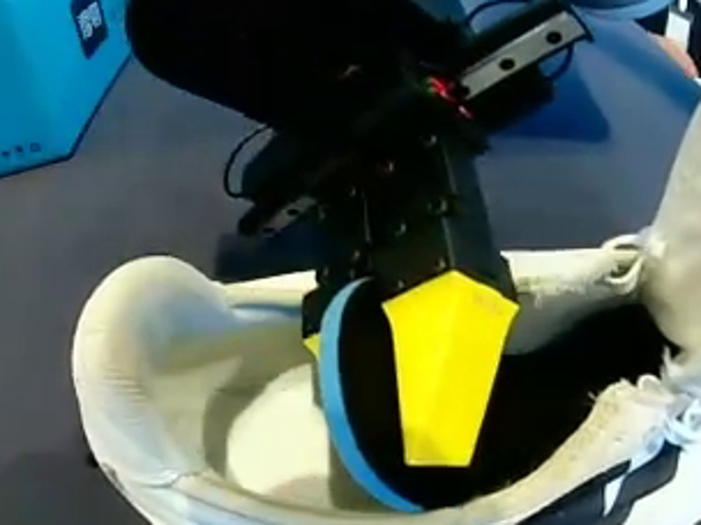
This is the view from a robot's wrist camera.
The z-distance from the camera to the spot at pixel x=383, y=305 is 10.8 cm.
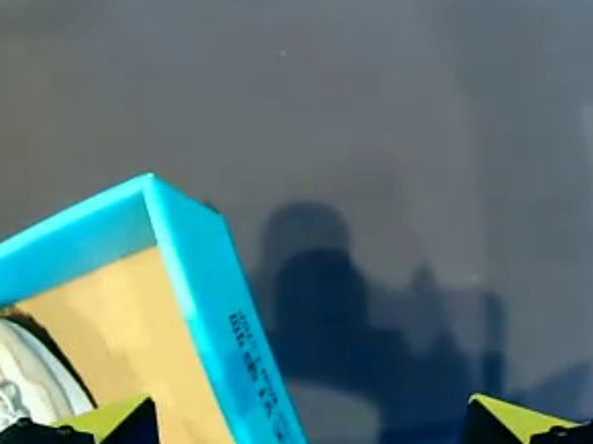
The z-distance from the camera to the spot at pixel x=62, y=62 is 37.4 cm.
